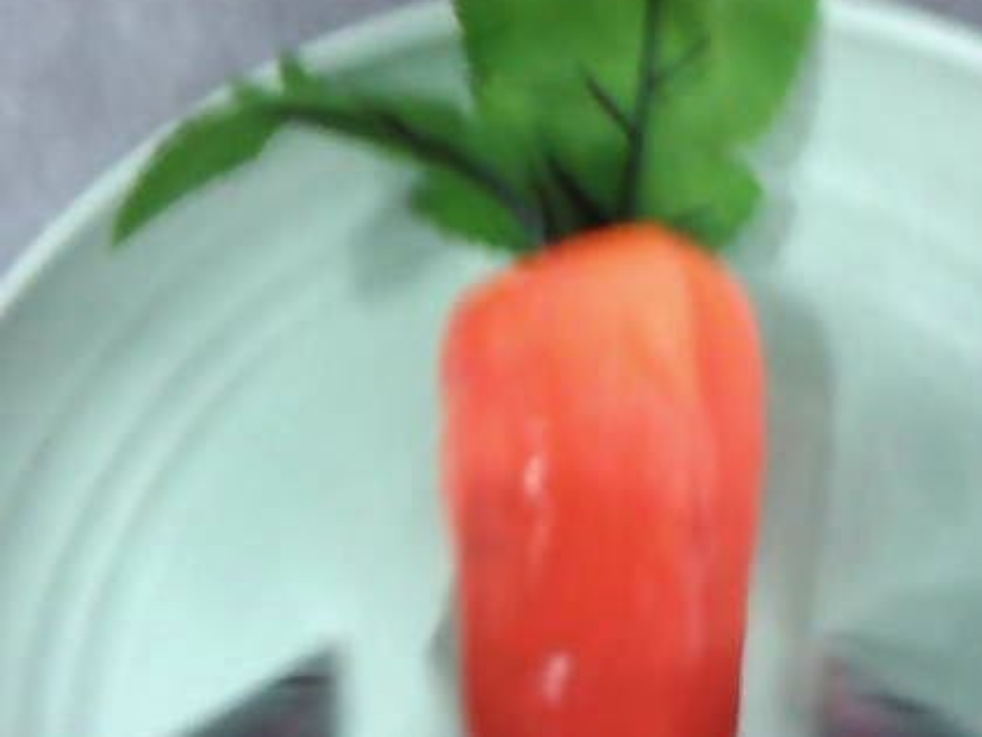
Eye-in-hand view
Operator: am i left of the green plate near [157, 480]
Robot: no
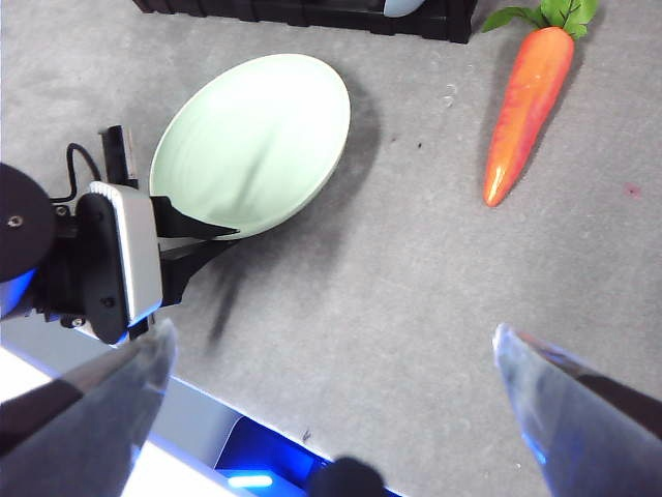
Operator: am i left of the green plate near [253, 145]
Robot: no
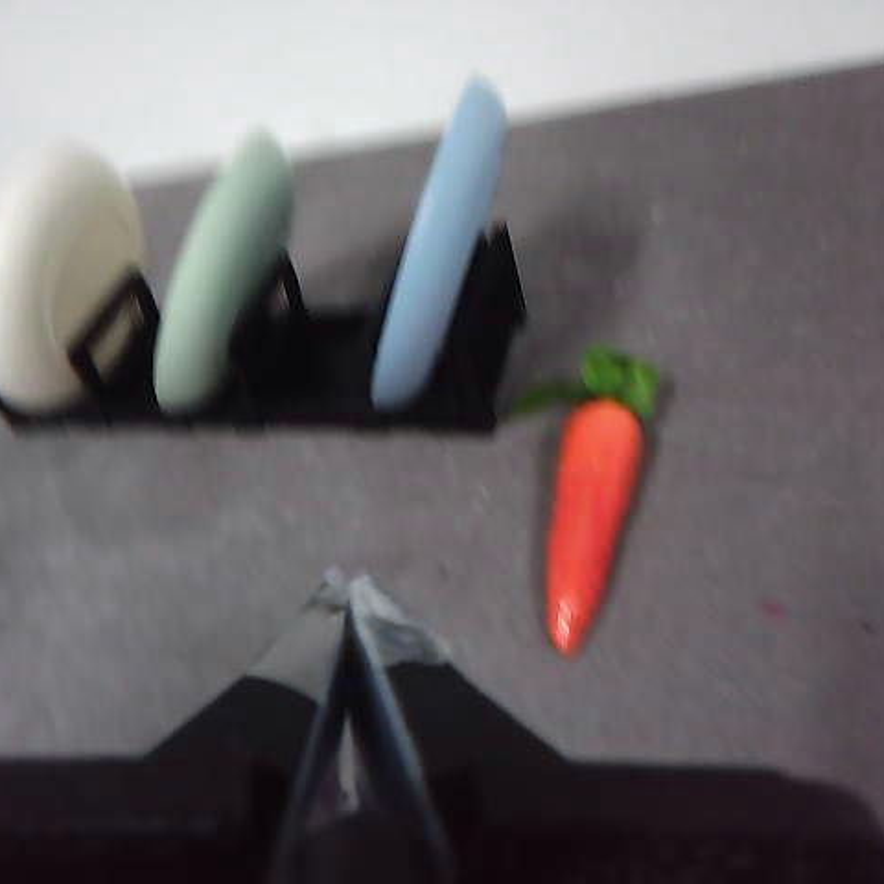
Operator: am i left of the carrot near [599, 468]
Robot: yes
